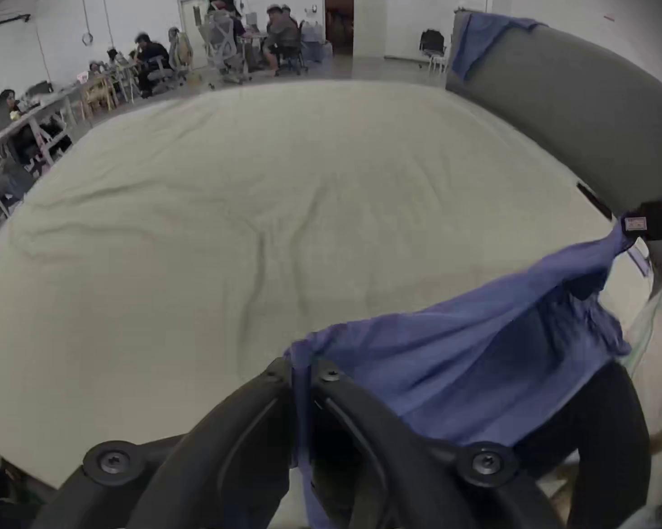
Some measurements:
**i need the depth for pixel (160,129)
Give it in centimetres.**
~64.7 centimetres

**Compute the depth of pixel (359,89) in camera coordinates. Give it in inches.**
~38.1 inches

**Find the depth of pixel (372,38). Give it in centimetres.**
~500.1 centimetres

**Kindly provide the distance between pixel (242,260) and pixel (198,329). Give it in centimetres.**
~11.1 centimetres

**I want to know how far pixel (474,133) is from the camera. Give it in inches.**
~28.2 inches

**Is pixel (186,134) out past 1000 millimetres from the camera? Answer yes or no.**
no

